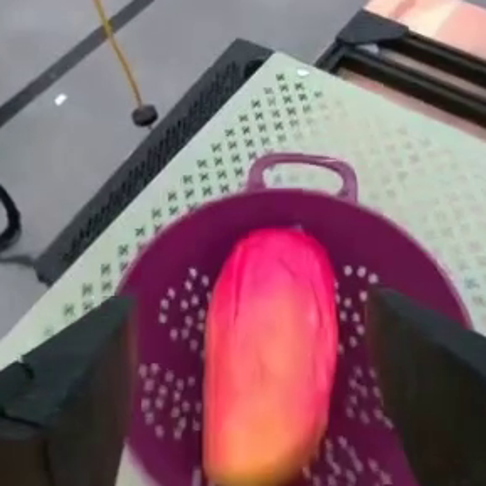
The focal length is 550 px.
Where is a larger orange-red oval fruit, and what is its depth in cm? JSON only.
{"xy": [271, 318], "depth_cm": 22.6}
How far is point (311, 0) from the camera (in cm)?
192.7
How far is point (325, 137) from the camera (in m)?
0.364
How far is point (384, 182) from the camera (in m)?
0.342
